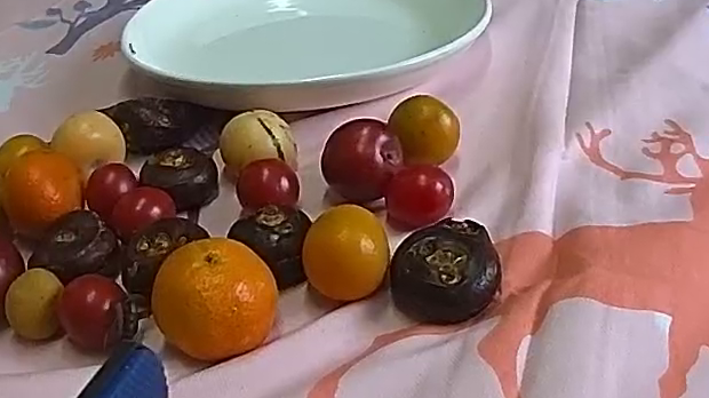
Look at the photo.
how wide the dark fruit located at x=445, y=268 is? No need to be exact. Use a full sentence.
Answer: To fit around the dark fruit located at x=445, y=268, the fingers should spread 4 centimetres.
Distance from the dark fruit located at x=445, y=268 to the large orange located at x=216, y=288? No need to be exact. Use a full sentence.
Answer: Going straight from the large orange located at x=216, y=288 to the dark fruit located at x=445, y=268 covers 9 centimetres.
